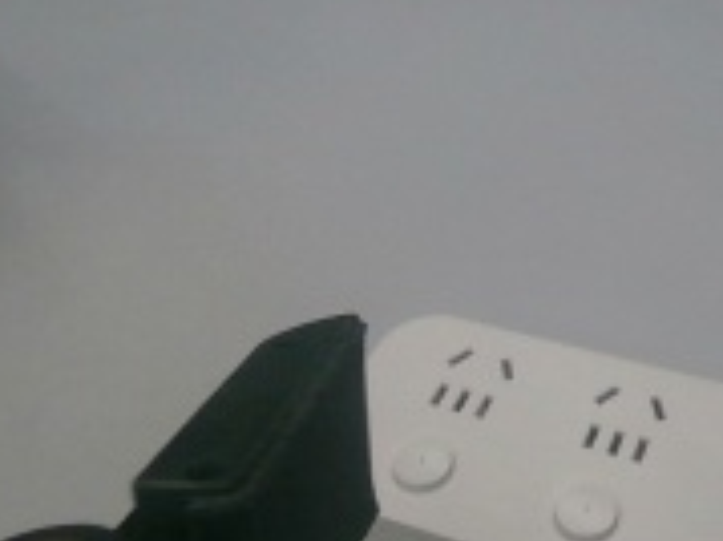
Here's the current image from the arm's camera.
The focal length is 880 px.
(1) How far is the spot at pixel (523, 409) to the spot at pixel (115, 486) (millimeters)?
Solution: 120 millimeters
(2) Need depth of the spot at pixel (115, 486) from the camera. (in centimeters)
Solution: 26.4 centimeters
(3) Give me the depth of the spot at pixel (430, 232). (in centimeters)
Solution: 33.4 centimeters
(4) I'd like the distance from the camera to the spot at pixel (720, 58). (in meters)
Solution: 0.409 meters
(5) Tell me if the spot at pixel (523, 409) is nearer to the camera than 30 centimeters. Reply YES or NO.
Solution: YES
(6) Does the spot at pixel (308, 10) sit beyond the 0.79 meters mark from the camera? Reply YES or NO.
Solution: NO
